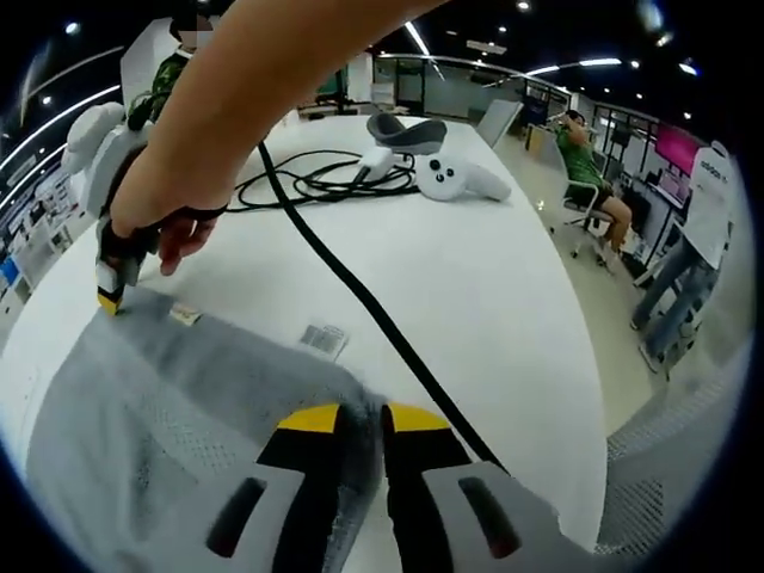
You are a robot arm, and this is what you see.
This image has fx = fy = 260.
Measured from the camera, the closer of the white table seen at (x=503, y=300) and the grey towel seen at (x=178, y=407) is the grey towel.
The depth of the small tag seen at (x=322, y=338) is 6.3 inches.
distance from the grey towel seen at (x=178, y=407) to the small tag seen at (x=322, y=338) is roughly 4.5 inches
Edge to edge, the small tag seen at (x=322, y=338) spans 0.8 inches.
